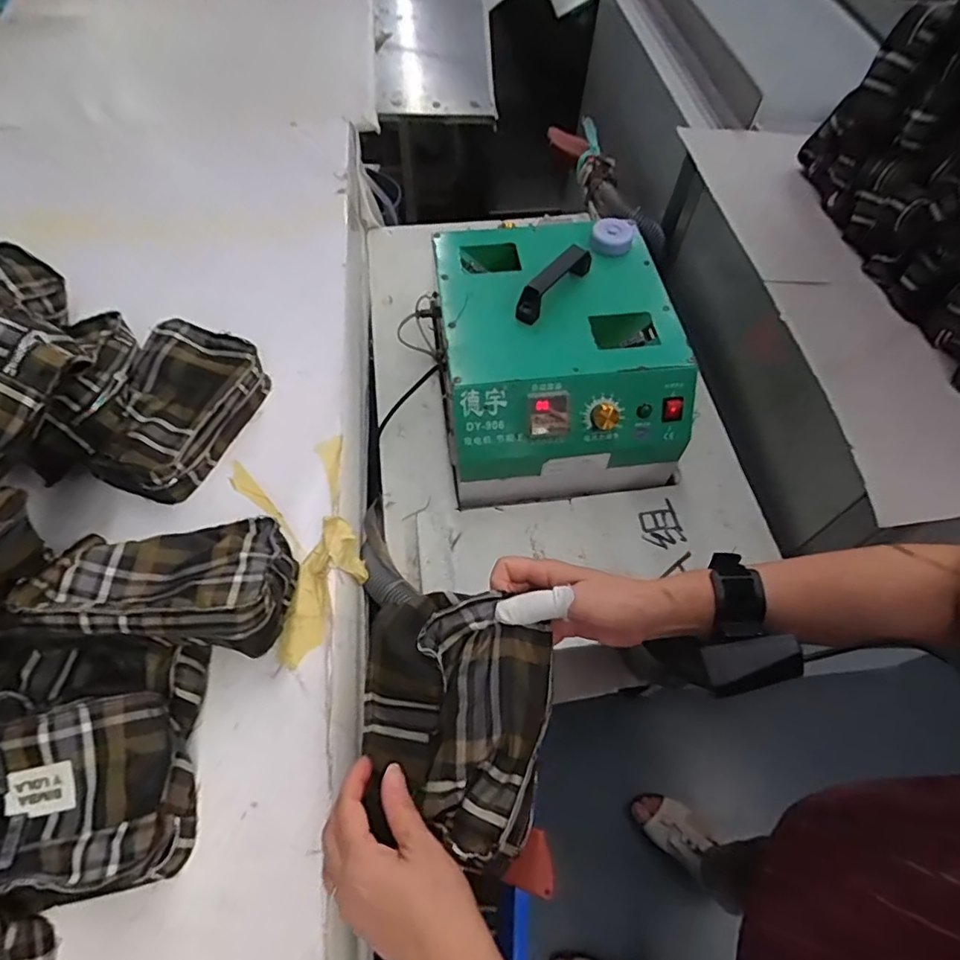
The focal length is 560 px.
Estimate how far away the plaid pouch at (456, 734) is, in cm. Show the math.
Edges: (490, 592), (467, 870)
Actual size ≈ 20.8 cm
Size in the image = sqrt((490 - 467)^2 + (870 - 592)^2) = 279 px
Depth = focal length * actual size / size in the image = 560 * 20.8 / 279 = 41.7 cm
